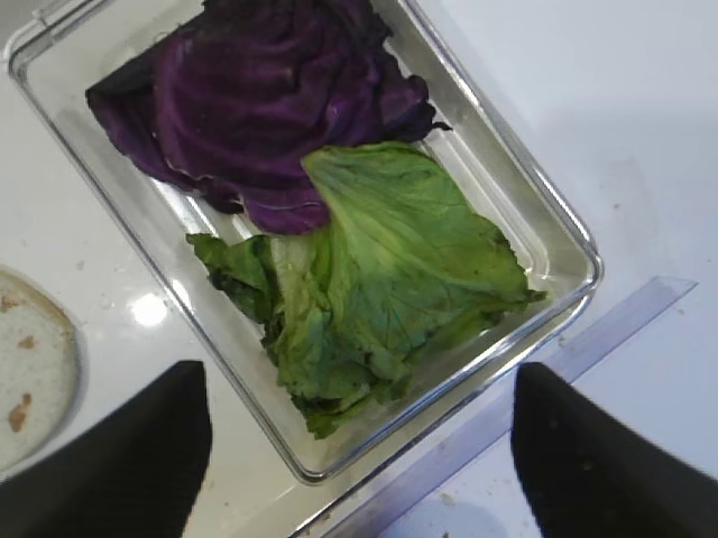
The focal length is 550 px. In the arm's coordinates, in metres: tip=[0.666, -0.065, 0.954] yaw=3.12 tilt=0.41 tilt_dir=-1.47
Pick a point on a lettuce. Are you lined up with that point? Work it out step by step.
Lettuce: pixel (357, 299)
Where the gripper would land: (371, 346)
Error right in the image: about -0.005 m
Error up in the image: about 0.017 m
Image right, in the arm's axes = (cos(yaw), sin(yaw)) = (cos(3.12), sin(3.12)) = (-1.000, 0.022)
Image up, in the arm's axes = (-sin(yaw), cos(yaw)) = (-0.022, -1.000)
Move = error right * image right + error up * image up = -0.005 * (-1.000, 0.022) + 0.017 * (-0.022, -1.000) = (0.005, -0.017) m
Goal = tip + move = (0.666, -0.065) + (0.005, -0.017) = (0.671, -0.082) m
Distance to move = sqrt(0.005^2 + (-0.017)^2) = 0.018 m
Lined up (within 0.02 m)? 0.018 < 0.02, so yes
